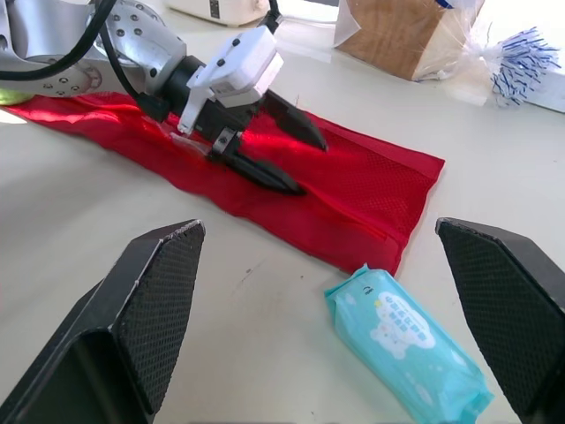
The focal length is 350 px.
Under 0.5 m from the camera, the spot at <138, 58>? Answer: yes
Quick one: depth of the packet @ <406, 345>? Answer: 0.19 m
How far is the packet @ <406, 345> located from the spot at <385, 248>? Answer: 0.08 m
Say how far the spot at <64, 228> is from the spot at <300, 405>. Answer: 0.21 m
I need to know if the spot at <385, 248> is closer than 0.5 m to the camera. Answer: yes
Now find how far the spot at <111, 271> is from the spot at <356, 141>. Answer: 0.32 m
Please report the distance between the lens and the spot at <356, 141>. Answer: 0.36 m
Assess if the spot at <64, 228> is at a larger distance from the camera than the spot at <300, 405>. Answer: yes
